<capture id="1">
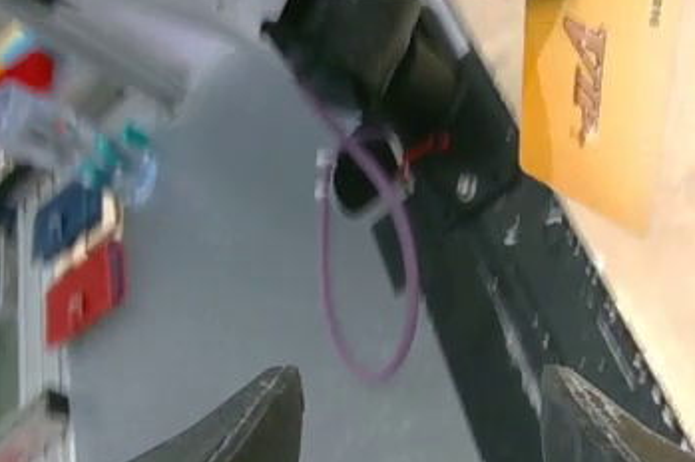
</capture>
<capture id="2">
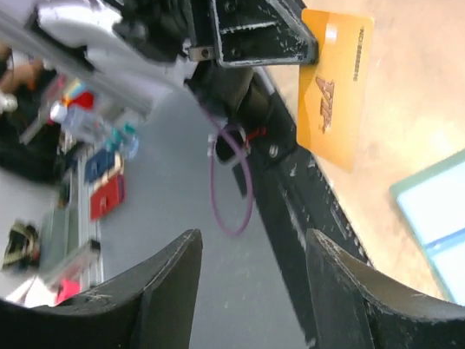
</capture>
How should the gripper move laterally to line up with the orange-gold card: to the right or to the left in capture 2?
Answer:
Right
